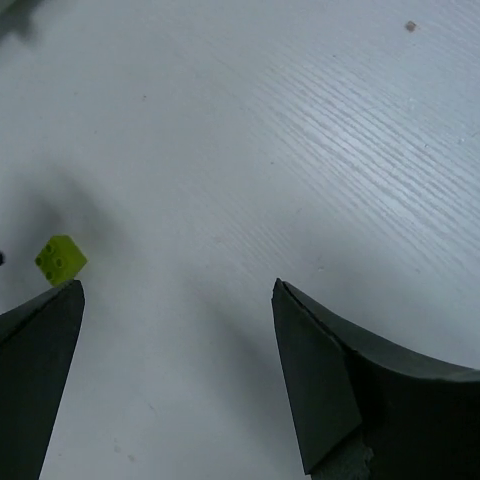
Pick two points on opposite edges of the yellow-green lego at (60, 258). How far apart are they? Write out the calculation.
Real size ≈ 3.6 cm
Edges: (43, 272), (76, 247)
Size in the image = √((76 - 43)² + (272 - 247)²) = 41 px
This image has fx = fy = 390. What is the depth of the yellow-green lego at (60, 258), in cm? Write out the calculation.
Distance from the camera = focal length · real size / size in the image = 390 · 3.6 / 41 = 34.2 cm
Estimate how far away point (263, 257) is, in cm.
27.8
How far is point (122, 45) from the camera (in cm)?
31.7
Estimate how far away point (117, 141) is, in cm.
32.3
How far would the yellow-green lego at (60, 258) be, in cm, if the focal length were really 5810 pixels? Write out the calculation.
Distance from the camera = focal length · real size / size in the image = 5810 · 3.6 / 41 = 510.1 cm
